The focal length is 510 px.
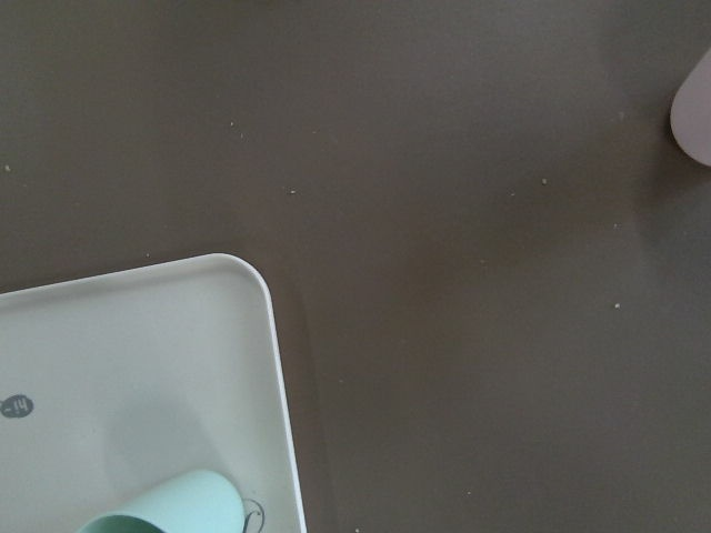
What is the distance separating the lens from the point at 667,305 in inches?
11.19

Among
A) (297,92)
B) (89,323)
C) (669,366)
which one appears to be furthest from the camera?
(89,323)

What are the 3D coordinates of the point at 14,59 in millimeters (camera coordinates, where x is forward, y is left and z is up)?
(365, 244, 147)

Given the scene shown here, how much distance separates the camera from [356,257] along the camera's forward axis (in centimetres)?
31.7

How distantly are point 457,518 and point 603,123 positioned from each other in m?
0.245

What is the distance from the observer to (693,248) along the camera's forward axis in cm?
28.2

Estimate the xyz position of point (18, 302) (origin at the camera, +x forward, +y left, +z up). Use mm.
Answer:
(360, 238, -27)

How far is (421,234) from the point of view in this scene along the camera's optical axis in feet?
1.016

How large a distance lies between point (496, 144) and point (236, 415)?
23.3 cm

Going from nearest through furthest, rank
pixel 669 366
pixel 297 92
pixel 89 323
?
pixel 669 366 < pixel 297 92 < pixel 89 323

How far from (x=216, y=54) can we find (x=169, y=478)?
0.280 m

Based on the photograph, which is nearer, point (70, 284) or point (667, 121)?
point (667, 121)

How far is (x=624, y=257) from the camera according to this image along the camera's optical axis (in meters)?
0.288

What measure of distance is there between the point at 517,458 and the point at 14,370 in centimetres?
34.3

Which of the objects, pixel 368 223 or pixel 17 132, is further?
pixel 17 132

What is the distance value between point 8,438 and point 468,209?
35.5 centimetres

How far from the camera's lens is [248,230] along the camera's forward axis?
0.331 metres

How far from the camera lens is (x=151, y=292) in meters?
0.342

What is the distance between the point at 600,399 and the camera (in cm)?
29.1

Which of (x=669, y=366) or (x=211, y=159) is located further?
(x=211, y=159)

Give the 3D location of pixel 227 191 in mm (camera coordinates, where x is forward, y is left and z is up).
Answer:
(333, 84, 48)

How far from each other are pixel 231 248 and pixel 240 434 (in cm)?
12.0

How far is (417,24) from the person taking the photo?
1.019 ft
